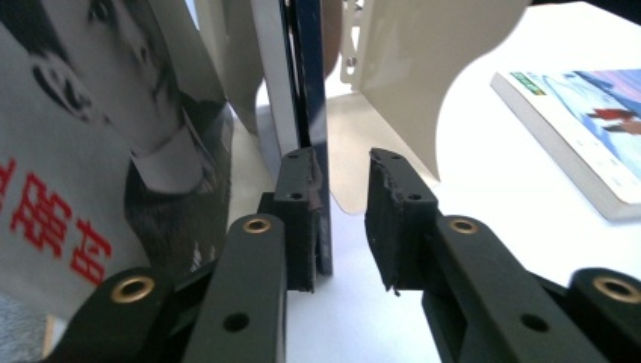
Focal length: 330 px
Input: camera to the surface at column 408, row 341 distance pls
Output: roughly 18 centimetres
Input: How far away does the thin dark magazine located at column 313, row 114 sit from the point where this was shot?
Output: roughly 13 centimetres
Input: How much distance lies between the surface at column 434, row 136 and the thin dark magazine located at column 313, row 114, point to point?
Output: roughly 15 centimetres
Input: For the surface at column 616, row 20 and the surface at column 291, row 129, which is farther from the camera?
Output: the surface at column 616, row 20
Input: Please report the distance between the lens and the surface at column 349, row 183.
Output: roughly 26 centimetres
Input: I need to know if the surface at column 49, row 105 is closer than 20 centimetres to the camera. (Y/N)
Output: Y
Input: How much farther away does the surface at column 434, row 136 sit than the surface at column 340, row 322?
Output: roughly 6 centimetres
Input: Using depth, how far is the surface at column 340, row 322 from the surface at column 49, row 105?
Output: roughly 17 centimetres
